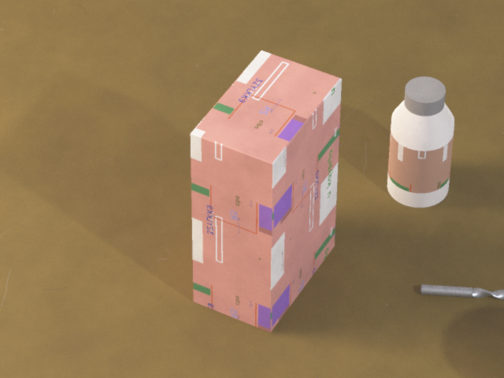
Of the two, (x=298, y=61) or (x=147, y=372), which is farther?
(x=298, y=61)

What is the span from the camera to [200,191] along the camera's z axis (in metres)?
1.53

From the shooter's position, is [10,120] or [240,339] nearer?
[240,339]

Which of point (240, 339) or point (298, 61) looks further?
point (298, 61)

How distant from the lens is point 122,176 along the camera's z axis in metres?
1.71

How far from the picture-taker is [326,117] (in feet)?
5.04

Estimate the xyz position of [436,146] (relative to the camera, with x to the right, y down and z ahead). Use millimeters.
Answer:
(137, -32, 1642)

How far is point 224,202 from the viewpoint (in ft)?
5.00

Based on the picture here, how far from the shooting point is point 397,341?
1582mm

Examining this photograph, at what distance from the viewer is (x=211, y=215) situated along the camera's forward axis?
5.047ft

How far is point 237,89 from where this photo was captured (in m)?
1.53

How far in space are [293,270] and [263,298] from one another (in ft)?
0.11

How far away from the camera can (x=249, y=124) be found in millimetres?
1503

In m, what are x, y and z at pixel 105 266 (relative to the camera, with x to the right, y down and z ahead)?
(-0.108, 0.057, 1.636)

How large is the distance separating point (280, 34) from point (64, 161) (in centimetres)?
23.1

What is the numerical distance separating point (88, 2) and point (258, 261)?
0.41 meters

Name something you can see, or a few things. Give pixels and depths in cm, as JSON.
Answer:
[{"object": "box", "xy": [264, 189], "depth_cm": 149.4}]

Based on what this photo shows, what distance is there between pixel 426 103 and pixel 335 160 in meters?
0.09
